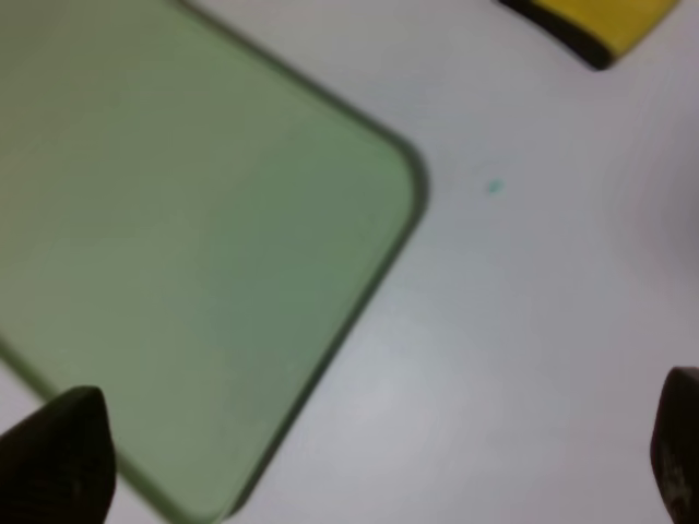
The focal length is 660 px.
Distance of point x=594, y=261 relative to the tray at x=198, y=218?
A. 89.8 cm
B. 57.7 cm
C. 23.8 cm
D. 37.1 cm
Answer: C. 23.8 cm
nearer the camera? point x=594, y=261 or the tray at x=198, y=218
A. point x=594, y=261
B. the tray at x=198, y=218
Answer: A. point x=594, y=261
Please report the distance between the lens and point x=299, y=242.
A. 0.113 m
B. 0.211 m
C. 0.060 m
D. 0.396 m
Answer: D. 0.396 m
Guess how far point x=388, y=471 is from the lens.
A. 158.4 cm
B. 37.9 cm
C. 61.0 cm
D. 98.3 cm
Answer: B. 37.9 cm
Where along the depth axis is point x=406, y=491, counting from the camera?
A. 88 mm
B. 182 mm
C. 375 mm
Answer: C. 375 mm
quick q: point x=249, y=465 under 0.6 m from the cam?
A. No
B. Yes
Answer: B. Yes
